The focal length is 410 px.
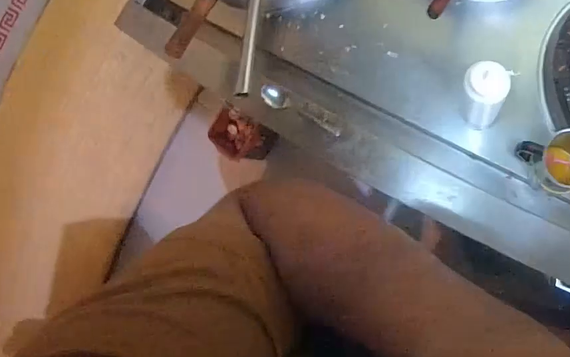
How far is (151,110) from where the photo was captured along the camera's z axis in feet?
4.674

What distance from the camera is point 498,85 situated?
1.443 ft

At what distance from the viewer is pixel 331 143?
26.04 inches

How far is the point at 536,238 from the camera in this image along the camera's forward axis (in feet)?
1.773

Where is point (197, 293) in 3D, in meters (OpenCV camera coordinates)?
(-0.046, 0.057, 0.197)

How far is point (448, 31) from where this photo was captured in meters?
0.644

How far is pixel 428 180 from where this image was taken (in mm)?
608

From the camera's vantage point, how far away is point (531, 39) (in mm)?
576

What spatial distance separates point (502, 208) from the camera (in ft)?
1.883

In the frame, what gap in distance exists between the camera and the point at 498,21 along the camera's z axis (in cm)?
60.9
